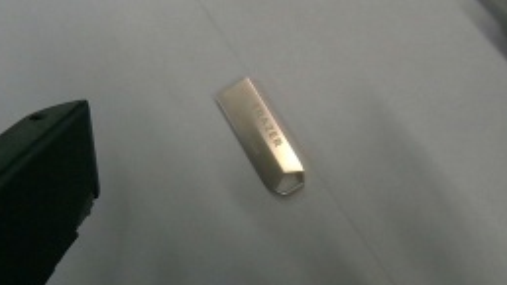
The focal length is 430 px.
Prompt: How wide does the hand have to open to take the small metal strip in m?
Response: 0.014 metres

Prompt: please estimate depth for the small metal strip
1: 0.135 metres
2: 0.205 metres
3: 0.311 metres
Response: 1

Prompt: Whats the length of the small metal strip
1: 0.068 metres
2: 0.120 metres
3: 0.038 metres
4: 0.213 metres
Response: 3

